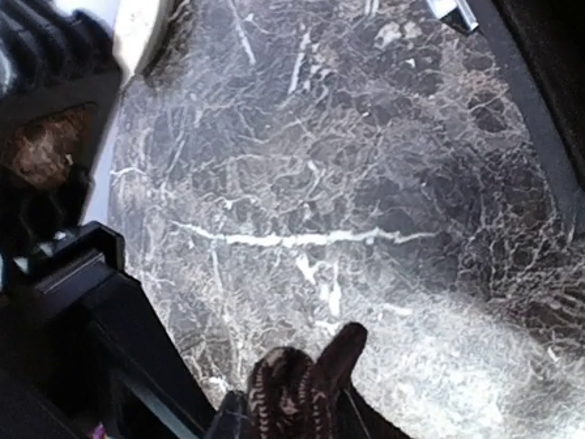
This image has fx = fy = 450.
pixel (184, 373) range from camera ... 0.114 metres
distance pixel (167, 79) to pixel (272, 118) ... 0.214 metres
nearer to lens (pixel (167, 79) / pixel (110, 329)) ... pixel (110, 329)
